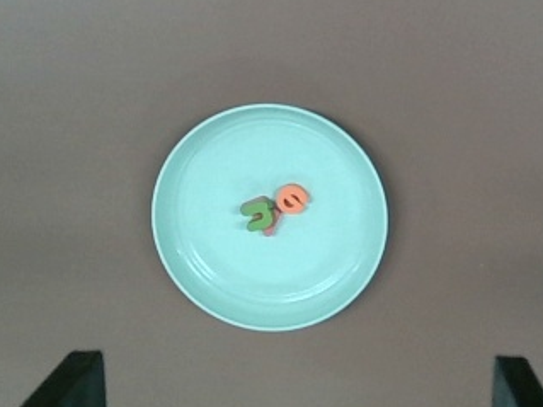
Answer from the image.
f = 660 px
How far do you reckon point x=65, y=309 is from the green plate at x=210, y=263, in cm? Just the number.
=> 14.7
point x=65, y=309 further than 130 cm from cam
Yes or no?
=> no
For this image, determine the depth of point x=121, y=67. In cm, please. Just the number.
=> 57.0
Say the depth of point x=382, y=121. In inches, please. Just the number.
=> 21.6
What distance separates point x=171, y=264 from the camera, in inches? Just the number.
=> 23.3
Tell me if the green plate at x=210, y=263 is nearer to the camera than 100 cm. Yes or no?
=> yes
